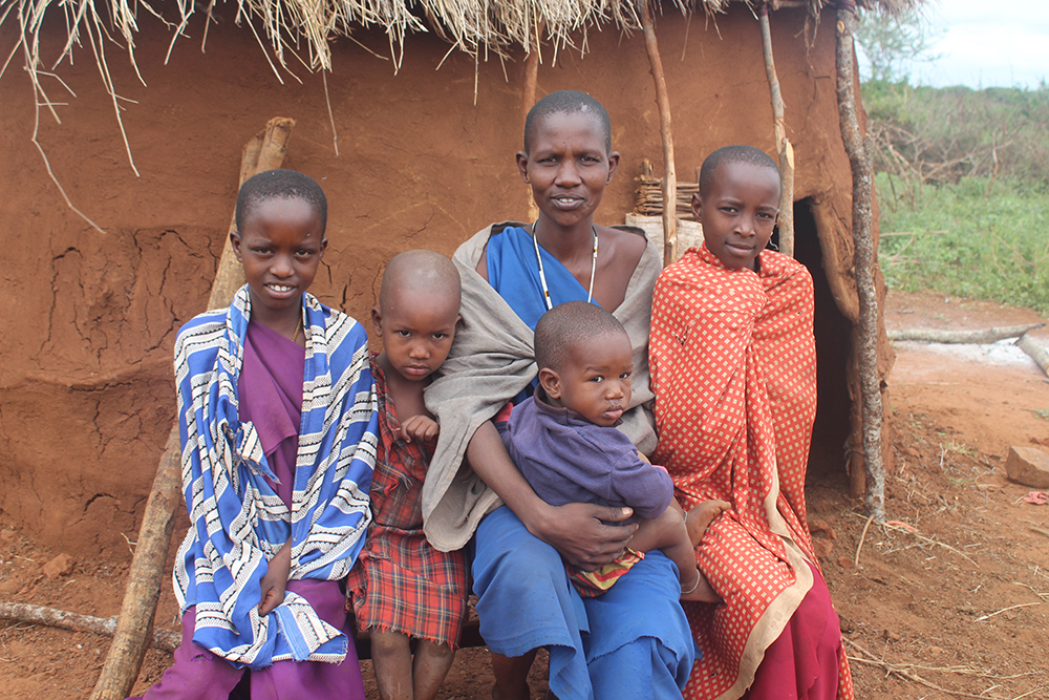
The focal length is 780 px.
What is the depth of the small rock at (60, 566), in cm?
339.5
